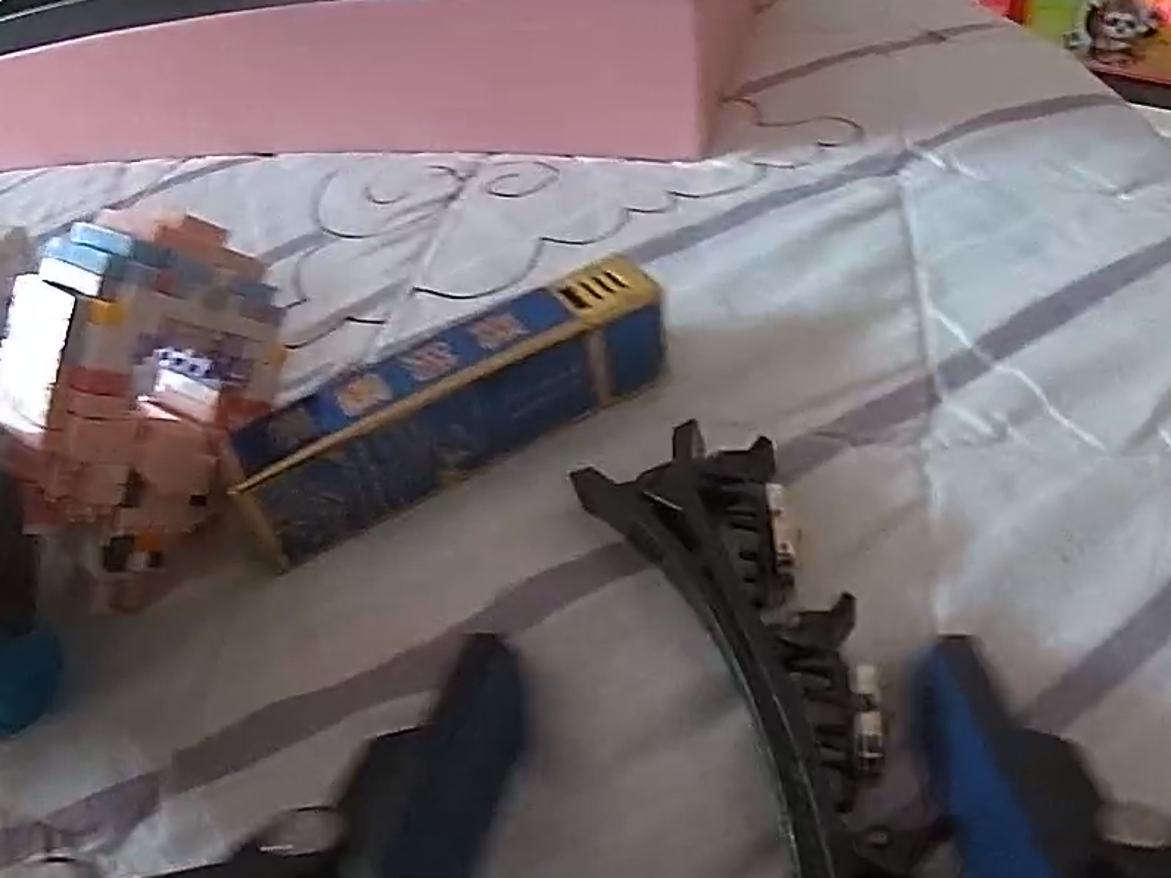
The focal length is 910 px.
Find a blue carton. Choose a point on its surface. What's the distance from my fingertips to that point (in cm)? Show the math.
Where the fingertips would meet: pixel (720, 680), depth ~ 12.9 cm
Blue carton: pixel (452, 420), depth ~ 14.1 cm
Forward = object depth - fingertip depth = 14.1 - 12.9 = 1.2 cm
Right of the fingertips ~ -4.2 cm
Down from the fingertips ~ -3.8 cm
Distance = sqrt(forward**2 + right**2 + down**2) = sqrt(1.2**2 + (-4.2)**2 + (-3.8)**2) = 5.8 cm
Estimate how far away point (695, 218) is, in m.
0.20
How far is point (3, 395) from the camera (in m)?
0.10
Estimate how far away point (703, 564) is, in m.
0.12
